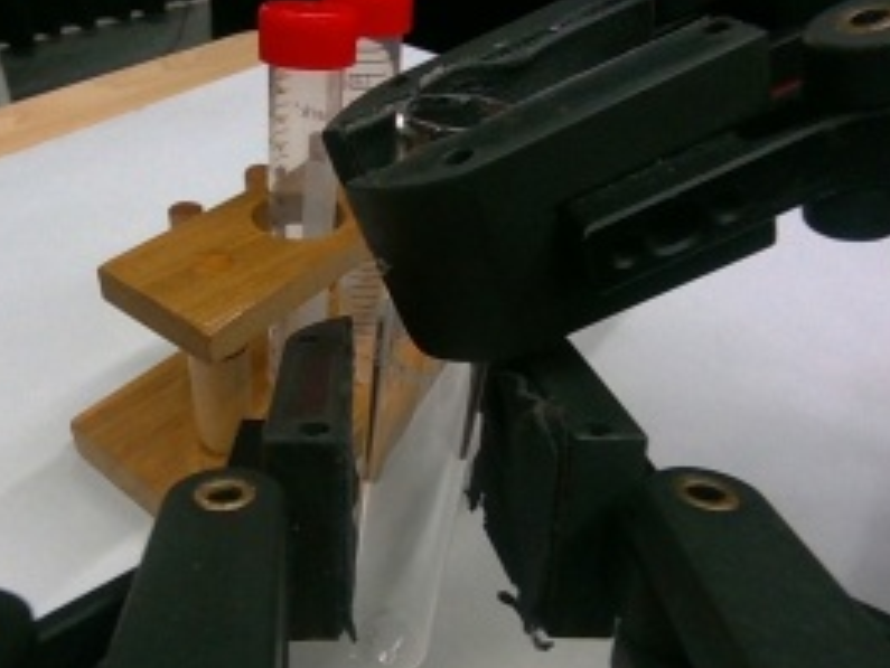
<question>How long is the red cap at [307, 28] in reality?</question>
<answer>Approximately 2.0 cm.</answer>
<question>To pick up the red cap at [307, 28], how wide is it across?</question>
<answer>Approximately 1.4 cm.</answer>
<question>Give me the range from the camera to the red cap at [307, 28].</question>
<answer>14.7 cm from the camera.</answer>
